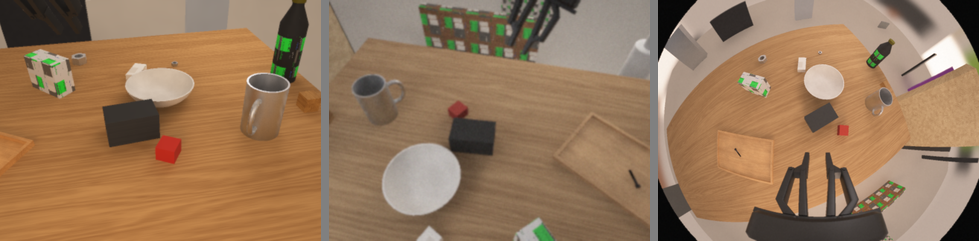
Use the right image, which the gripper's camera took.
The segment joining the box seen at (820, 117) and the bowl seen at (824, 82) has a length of 169mm.
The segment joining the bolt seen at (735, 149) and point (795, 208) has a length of 351mm.
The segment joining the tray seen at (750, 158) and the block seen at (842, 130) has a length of 378mm.
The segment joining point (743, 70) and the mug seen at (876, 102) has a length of 611mm.
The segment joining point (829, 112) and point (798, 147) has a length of 169mm.
